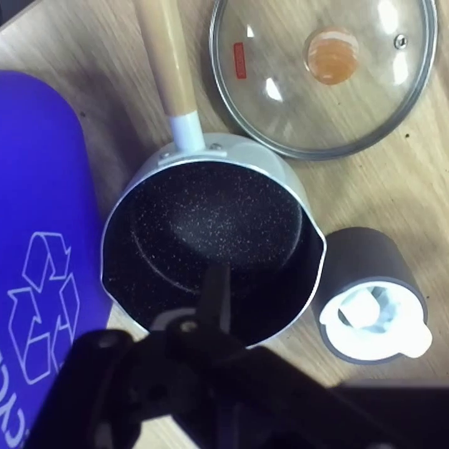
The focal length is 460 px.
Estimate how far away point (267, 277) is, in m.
0.438
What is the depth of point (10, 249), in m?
0.236
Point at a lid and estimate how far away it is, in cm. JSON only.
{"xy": [322, 61], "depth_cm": 30.4}
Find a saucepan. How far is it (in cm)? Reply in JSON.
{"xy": [211, 209], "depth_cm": 40.8}
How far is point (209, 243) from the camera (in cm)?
42.2
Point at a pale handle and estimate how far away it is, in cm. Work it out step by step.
Position in the image: (173, 47)
Endpoints: (155, 77), (190, 71)
Size in the image = √((190 − 155)² + (77 − 71)²) = 36 px
Real size ≈ 2.3 cm
Depth = focal length × real size ÷ size in the image = 460 × 2.3 ÷ 36 = 29.4 cm
